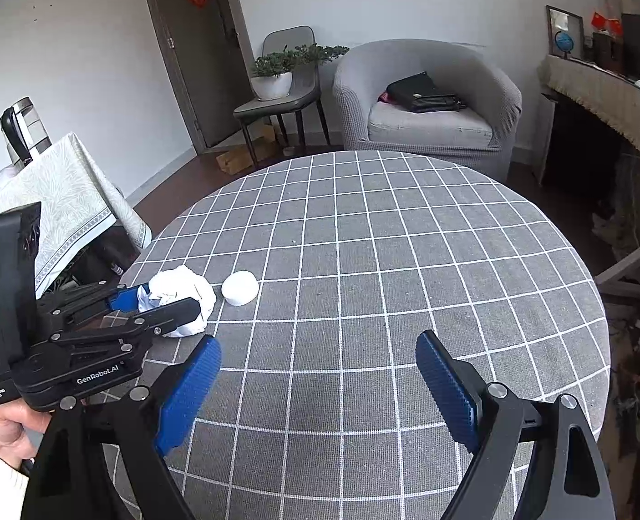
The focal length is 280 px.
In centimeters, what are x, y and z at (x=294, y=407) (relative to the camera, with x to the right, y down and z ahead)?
(-1.5, 9.0, 15.3)

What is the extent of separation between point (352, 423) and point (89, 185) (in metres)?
0.76

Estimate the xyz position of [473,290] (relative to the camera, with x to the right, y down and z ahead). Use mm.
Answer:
(116, 24, 188)

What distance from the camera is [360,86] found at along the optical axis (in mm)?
860

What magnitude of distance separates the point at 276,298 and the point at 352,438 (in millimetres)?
122

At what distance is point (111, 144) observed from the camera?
1.46 metres

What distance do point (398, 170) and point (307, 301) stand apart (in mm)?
216

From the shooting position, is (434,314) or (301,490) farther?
(434,314)

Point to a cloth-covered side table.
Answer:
(45, 206)

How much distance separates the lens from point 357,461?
12.3 centimetres

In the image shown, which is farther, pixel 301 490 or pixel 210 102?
pixel 210 102

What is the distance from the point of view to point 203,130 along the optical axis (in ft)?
7.12

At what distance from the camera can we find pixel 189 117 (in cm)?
201.5

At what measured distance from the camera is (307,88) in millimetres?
1310

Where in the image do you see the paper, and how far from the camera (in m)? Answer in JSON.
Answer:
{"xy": [180, 299], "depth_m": 0.177}

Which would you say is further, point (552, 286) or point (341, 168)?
point (341, 168)

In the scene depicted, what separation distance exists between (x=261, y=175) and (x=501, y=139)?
0.92m

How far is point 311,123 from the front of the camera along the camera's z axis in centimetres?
165.0

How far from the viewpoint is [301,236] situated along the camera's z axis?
268mm
